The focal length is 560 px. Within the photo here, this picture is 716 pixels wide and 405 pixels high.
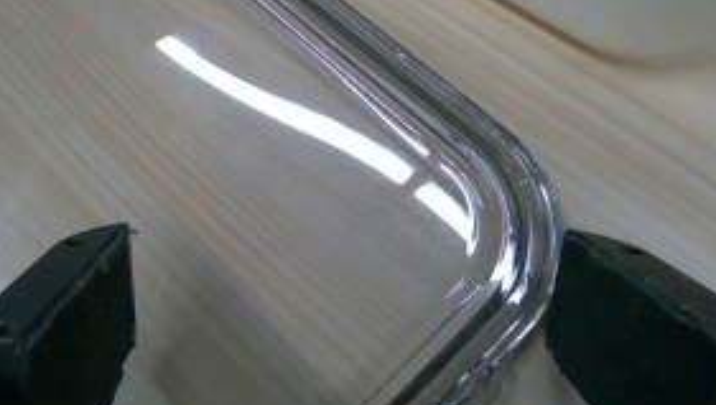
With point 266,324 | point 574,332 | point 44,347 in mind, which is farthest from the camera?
point 266,324

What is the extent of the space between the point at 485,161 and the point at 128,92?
0.083m

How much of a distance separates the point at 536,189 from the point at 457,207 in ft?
0.053

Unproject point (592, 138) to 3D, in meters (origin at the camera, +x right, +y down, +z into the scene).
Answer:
(0.048, -0.013, 0.123)

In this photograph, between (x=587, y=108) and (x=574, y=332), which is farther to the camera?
(x=587, y=108)

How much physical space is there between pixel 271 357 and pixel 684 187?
88 mm

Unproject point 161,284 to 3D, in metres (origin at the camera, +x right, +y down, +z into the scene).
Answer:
(-0.041, 0.017, 0.110)

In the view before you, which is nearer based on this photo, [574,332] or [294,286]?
[574,332]

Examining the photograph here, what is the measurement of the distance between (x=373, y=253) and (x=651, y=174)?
0.190 ft

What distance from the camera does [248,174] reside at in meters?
0.119

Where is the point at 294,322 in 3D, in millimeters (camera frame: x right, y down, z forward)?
(-13, 24, 108)

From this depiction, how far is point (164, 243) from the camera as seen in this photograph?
0.113 metres

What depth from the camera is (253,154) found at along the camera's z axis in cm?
12.1

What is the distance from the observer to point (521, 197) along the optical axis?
117mm

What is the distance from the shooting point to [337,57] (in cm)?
13.0

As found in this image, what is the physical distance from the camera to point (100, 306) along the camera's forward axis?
0.239ft

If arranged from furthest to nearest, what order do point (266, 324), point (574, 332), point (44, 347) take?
point (266, 324) > point (574, 332) > point (44, 347)

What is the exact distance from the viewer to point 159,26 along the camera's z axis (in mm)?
133

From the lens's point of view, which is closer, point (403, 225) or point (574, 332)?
point (574, 332)

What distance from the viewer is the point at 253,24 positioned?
0.437 feet

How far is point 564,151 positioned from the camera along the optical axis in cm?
12.1

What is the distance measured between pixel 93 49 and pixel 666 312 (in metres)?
0.129

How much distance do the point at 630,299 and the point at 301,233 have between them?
6.1cm
